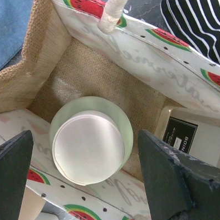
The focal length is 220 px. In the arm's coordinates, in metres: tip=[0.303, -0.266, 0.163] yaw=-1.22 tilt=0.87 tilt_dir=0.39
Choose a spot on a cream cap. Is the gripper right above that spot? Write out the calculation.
Cream cap: pixel (87, 145)
Spot straight below the gripper: (84, 135)
Gap right in the image ≈ 0.003 m
Gap up in the image ≈ -0.005 m
Image right, in the arm's axes = (cos(yaw), sin(yaw)) = (cos(-1.22), sin(-1.22)) = (0.344, -0.939)
Image up, in the arm's axes = (-sin(yaw), cos(yaw)) = (0.939, 0.344)
Move = gap right * image right + gap up * image up = 0.003 * (0.344, -0.939) + (-0.005) * (0.939, 0.344) = (-0.004, -0.005) m
Goal = tip + move = (0.303, -0.266) + (-0.004, -0.005) = (0.299, -0.271) m
Length of the move = sqrt((-0.004)^2 + (-0.005)^2) = 0.006 m
Lined up (within 0.02 m)? 0.006 < 0.02, so yes
